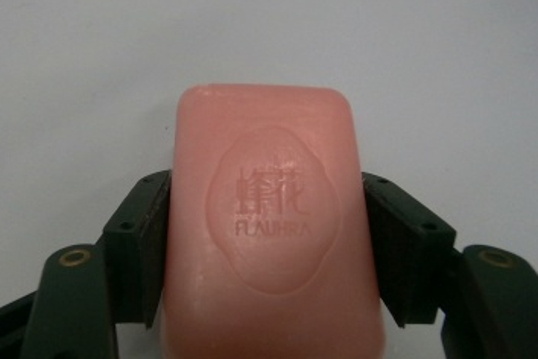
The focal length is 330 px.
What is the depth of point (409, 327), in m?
0.092
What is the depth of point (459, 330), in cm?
6.4
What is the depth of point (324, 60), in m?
0.136
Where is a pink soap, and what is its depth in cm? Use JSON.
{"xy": [272, 291], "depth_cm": 7.3}
